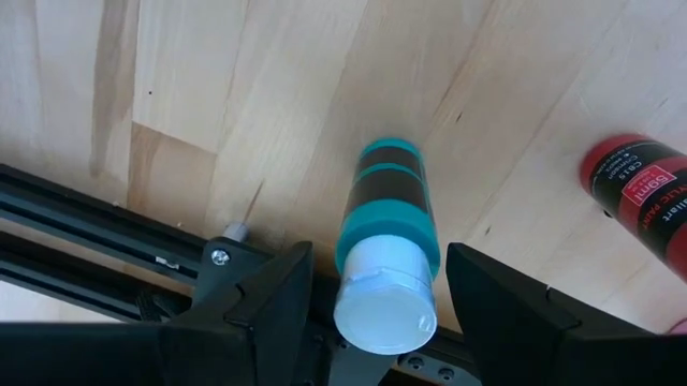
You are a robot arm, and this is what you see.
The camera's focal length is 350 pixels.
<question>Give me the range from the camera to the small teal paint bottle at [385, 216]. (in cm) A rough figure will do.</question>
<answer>11 centimetres</answer>
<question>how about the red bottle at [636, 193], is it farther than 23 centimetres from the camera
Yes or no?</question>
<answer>No</answer>
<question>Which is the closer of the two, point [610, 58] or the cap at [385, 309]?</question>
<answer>The cap at [385, 309]</answer>
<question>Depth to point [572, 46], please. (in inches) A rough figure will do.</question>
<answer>6 inches</answer>
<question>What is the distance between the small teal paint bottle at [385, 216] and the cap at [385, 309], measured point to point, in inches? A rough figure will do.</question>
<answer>1 inch</answer>
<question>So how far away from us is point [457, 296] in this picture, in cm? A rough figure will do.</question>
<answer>10 centimetres</answer>
